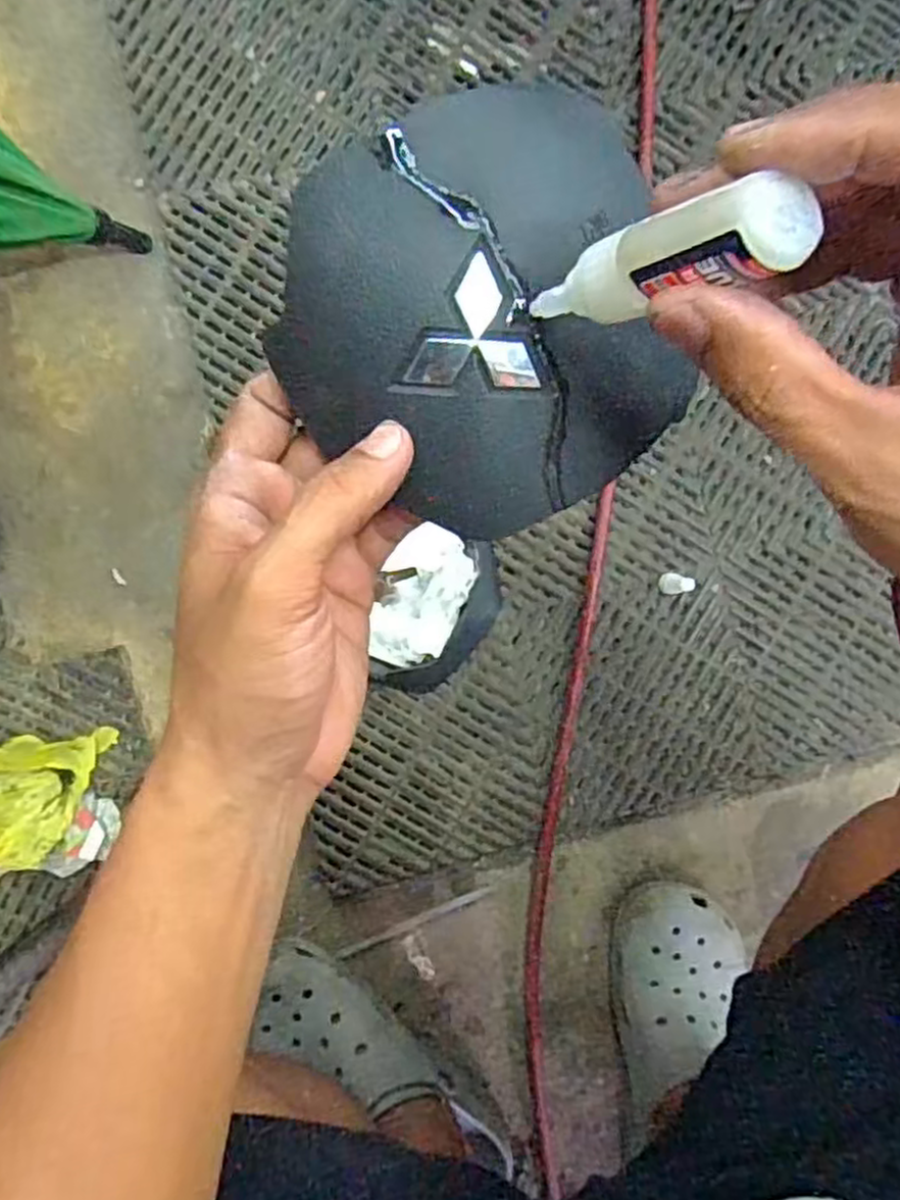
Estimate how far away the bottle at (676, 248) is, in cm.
18.1
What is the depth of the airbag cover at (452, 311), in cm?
25.6
